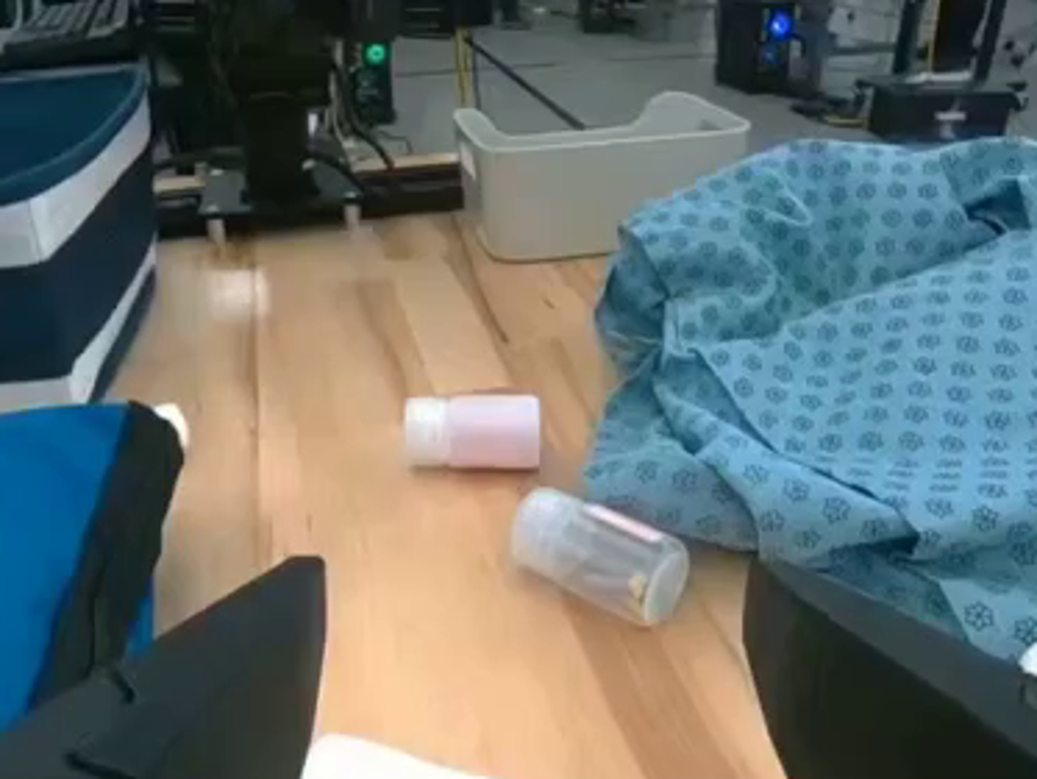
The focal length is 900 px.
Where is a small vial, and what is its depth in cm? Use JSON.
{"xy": [618, 560], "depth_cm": 31.8}
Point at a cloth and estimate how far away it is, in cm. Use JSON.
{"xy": [952, 404], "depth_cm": 36.6}
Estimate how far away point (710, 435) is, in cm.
35.7
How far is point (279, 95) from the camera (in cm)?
67.2
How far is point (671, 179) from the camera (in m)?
0.590
